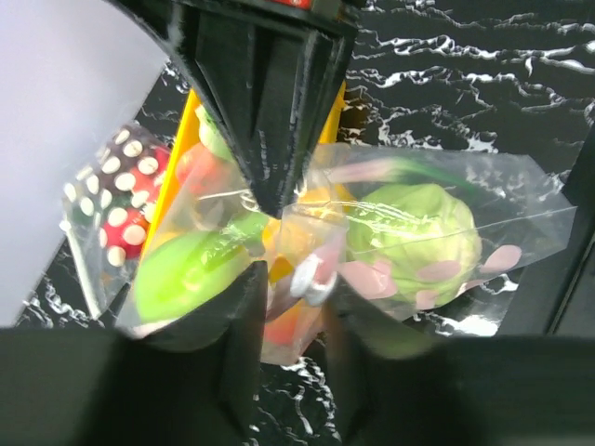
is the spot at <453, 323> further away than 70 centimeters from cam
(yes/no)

No

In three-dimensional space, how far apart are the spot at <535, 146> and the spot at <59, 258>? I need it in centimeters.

77.5

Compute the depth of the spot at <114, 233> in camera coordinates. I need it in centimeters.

52.3

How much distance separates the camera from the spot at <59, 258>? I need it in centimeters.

67.4

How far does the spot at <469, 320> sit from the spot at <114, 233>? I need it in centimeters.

47.6

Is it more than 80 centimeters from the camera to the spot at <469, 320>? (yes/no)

No

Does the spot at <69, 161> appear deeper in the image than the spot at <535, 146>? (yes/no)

Yes

